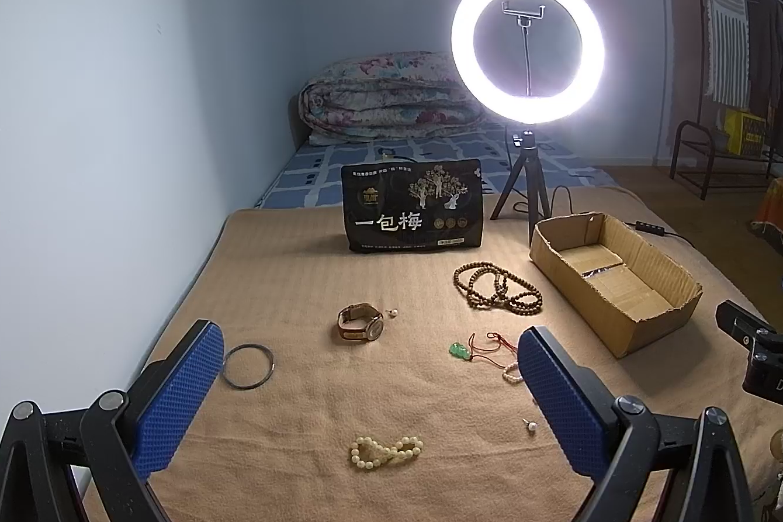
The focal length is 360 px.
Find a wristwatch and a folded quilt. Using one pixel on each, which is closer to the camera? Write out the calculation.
Wristwatch: pixel (360, 323), depth ≈ 47.1 cm
Folded quilt: pixel (390, 98), depth ≈ 129.1 cm
Depths: 47.1 < 129.1
Answer: wristwatch
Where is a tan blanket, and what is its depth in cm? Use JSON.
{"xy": [308, 276], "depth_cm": 57.7}
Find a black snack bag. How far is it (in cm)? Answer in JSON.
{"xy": [413, 215], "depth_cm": 60.8}
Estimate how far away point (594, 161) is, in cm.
189.7
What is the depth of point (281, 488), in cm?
26.6
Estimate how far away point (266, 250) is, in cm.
65.9
